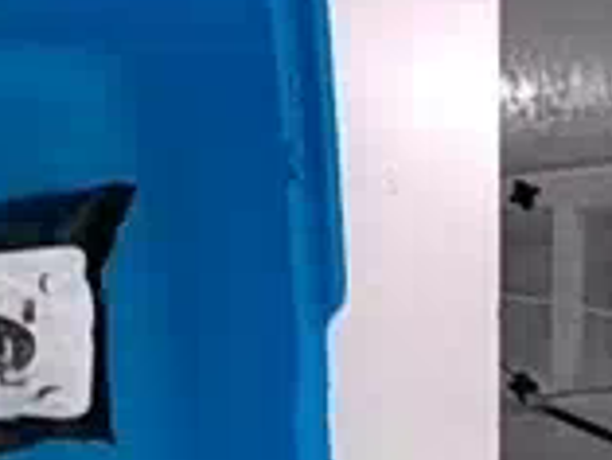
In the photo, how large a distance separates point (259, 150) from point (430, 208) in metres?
0.17

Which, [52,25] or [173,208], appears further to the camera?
[173,208]

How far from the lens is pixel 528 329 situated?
1.84m

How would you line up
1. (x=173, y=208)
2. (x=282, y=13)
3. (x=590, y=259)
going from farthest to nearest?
(x=590, y=259) > (x=173, y=208) > (x=282, y=13)

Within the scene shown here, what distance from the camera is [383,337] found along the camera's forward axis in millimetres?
403

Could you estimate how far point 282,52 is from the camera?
26.0cm

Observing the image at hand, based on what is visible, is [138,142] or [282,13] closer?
[282,13]

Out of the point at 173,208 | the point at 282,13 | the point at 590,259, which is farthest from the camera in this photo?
the point at 590,259

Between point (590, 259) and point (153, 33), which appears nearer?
point (153, 33)

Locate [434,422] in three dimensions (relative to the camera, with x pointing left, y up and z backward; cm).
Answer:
(-6.4, -9.8, -43.1)

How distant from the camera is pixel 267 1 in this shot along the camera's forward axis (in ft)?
0.84

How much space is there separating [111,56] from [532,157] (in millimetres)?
1652

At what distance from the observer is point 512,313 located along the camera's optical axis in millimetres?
1805

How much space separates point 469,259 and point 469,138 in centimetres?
6.0

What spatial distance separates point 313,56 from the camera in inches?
10.31

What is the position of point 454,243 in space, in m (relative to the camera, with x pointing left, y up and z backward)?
(-0.071, -0.008, -0.432)

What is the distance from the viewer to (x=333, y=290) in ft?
0.89

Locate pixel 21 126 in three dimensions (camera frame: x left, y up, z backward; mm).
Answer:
(95, 35, -276)

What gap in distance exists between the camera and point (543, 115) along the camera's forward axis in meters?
1.87

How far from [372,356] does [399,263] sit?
46mm

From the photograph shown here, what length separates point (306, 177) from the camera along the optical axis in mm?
266

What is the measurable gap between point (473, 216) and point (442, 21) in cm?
9.5

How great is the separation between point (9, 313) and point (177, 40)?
11.0 centimetres
